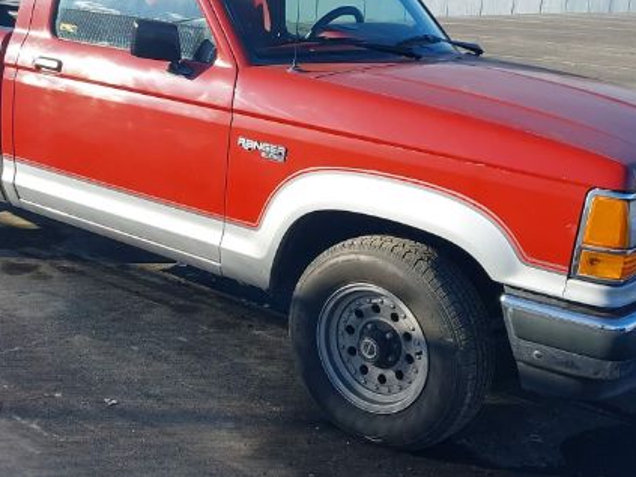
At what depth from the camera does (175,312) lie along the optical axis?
5366mm

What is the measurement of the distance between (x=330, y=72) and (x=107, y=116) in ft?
3.63

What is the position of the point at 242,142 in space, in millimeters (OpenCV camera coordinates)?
(-317, -406, 4152)

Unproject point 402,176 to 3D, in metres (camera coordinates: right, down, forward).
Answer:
(0.32, -0.23, 3.76)

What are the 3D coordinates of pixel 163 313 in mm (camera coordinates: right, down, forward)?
(-833, 402, 5327)

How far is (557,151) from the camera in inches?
138

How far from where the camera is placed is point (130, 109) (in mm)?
4468

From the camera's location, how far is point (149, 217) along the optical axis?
455 cm

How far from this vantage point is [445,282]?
12.4ft

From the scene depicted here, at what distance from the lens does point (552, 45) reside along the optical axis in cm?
2585

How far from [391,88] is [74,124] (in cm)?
164

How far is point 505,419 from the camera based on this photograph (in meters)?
4.56

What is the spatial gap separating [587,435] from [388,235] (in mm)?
1299

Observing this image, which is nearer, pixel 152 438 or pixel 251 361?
pixel 152 438

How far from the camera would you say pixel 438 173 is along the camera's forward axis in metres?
3.68

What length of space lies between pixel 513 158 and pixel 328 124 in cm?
75

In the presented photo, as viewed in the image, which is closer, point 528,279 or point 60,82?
point 528,279

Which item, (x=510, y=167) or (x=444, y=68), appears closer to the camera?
(x=510, y=167)

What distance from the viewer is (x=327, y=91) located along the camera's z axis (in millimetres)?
3957

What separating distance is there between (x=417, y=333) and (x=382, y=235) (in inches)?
15.9

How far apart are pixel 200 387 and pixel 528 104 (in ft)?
6.21
